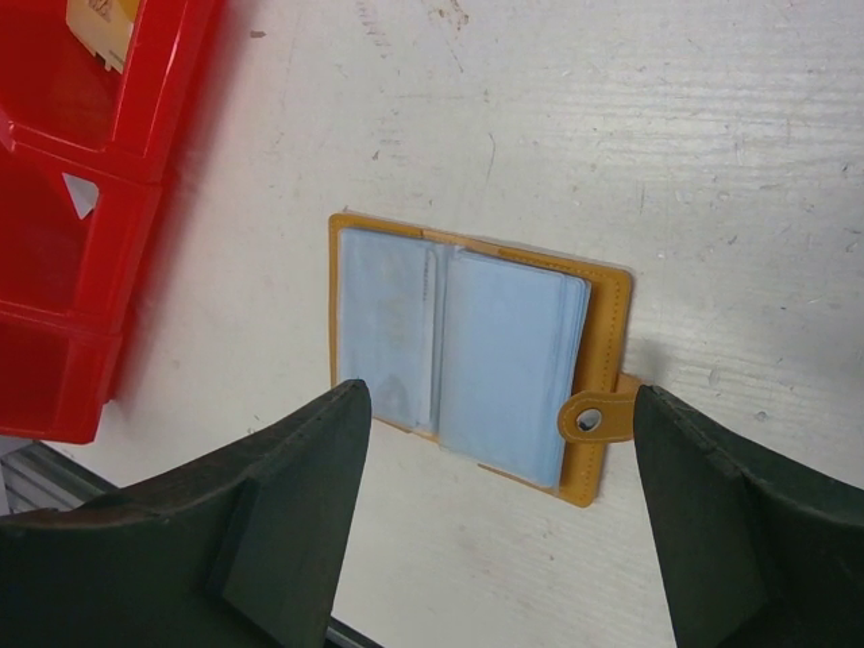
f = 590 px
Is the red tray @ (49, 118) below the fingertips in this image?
No
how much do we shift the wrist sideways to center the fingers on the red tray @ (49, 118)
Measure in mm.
Left by 243 millimeters
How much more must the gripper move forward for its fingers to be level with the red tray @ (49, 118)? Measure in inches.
7.9 inches
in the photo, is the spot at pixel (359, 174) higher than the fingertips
Yes
